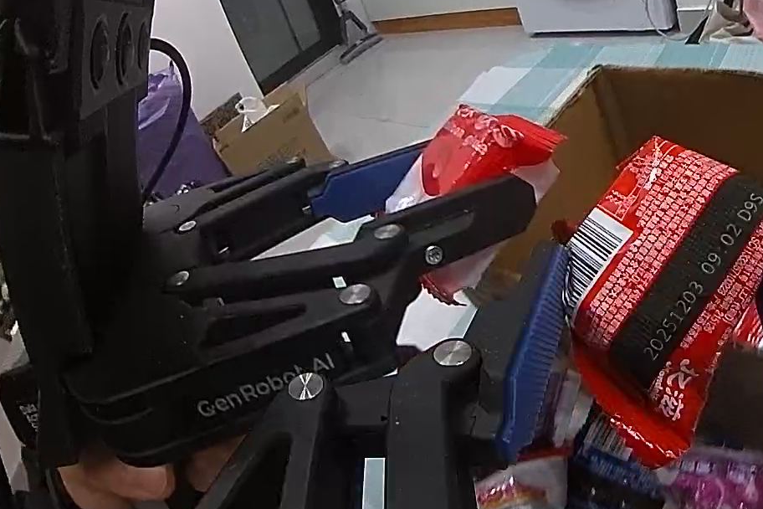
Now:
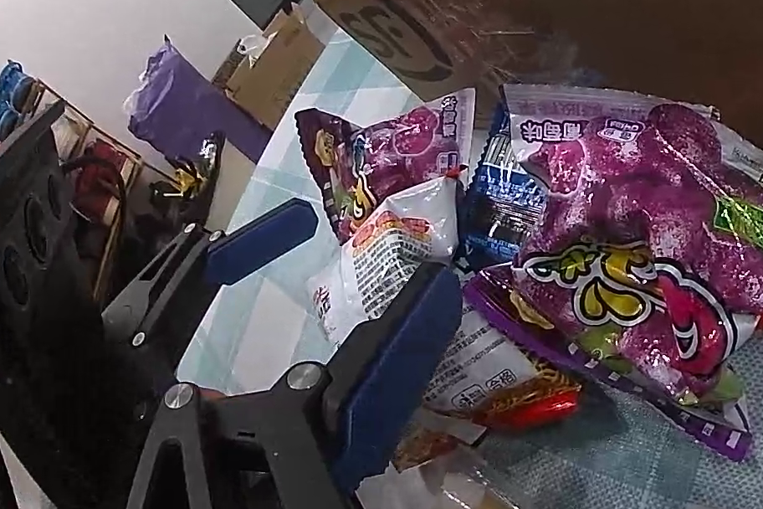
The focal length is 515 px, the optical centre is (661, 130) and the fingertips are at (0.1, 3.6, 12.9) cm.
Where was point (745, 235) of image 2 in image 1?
out of view
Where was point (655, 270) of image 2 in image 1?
out of view
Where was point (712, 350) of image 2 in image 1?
out of view
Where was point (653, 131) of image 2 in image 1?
out of view
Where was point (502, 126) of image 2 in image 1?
[600, 415]
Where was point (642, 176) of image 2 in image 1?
out of view
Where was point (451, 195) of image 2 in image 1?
[563, 470]
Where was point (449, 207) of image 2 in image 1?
[562, 478]
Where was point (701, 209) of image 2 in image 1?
out of view
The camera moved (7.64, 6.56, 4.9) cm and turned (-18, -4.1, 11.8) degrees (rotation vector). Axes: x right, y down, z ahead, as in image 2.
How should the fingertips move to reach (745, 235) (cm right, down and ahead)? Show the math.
In image 1: out of view, so can't triangulate
Depth ≈ 13.3 cm
Right of the camera = (x − centre x) × depth ÷ focal length = (745 − 661) × 13.3 ÷ 515 = 2.2 cm
Down from the camera = (y − centre y) × depth ÷ focal length = (235 − 130) × 13.3 ÷ 515 = 2.7 cm
Offset = (right, down, depth) − fingertips = (2.2, 2.7, 13.3) − (0.1, 3.6, 12.9) = (2.1, -0.9, 0.4) cm
If I closed now, would that point be between the fingertips? maybe
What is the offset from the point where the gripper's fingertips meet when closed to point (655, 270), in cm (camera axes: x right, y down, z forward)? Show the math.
In image 1: out of view, so can't triangulate
Depth ≈ 12.5 cm
Right of the camera = (x − centre x) × depth ÷ focal length = (655 − 661) × 12.5 ÷ 515 = -0.1 cm
Down from the camera = (y − centre y) × depth ÷ focal length = (270 − 130) × 12.5 ÷ 515 = 3.4 cm
Offset = (right, down, depth) − fingertips = (-0.1, 3.4, 12.5) − (0.1, 3.6, 12.9) = (-0.2, -0.2, -0.4) cm
If I closed now, would that point be between the fingertips? yes
